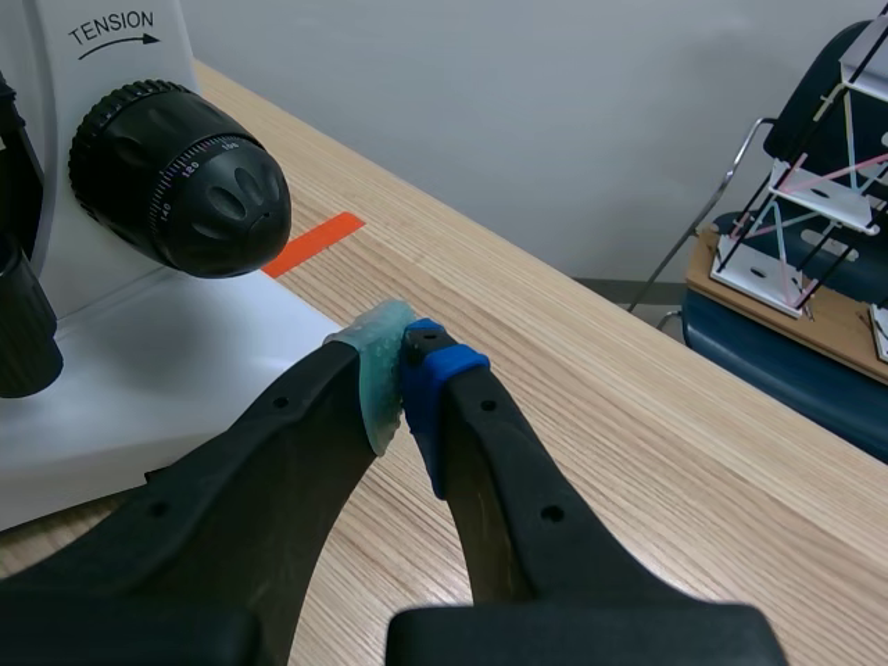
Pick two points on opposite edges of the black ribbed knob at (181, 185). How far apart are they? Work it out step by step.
Physical size ≈ 5.2 cm
Opposite edges: (136, 248), (231, 118)
Size in pixels = √((231 − 136)² + (248 − 118)²) = 161 px
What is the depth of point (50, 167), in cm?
16.7
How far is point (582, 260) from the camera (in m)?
1.346
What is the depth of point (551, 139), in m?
1.110
